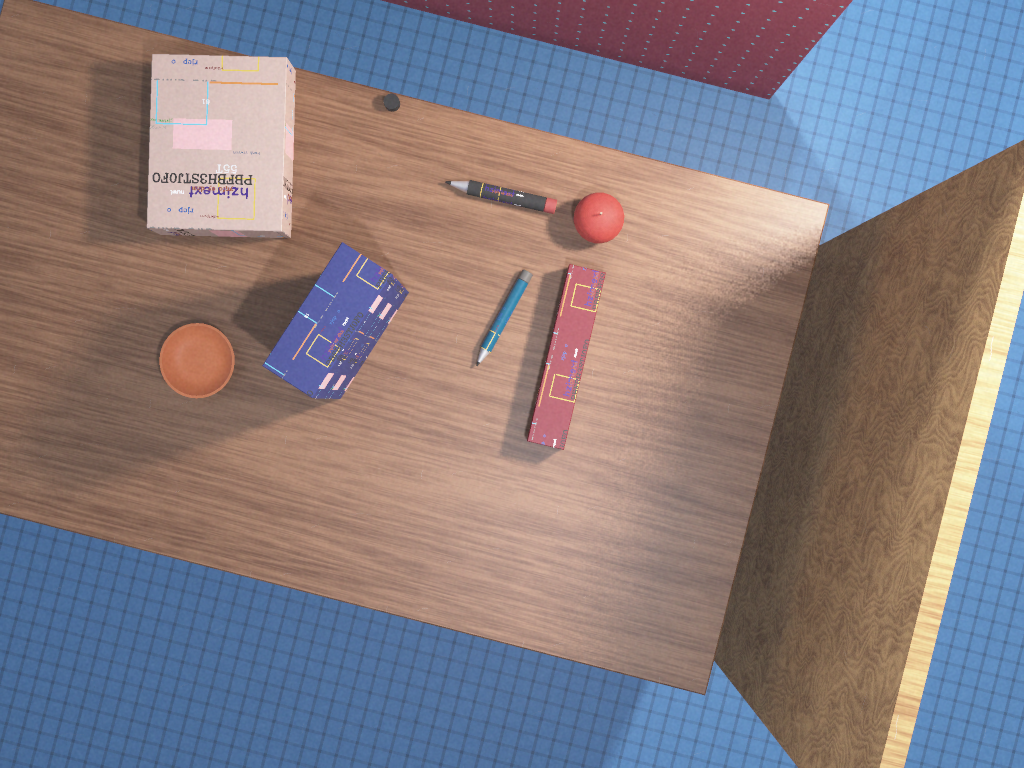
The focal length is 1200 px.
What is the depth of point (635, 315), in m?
1.44
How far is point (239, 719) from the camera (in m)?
2.20
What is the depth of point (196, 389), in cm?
142.8
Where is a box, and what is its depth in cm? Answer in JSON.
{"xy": [337, 325], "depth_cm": 123.4}
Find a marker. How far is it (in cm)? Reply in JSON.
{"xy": [506, 195], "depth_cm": 142.5}
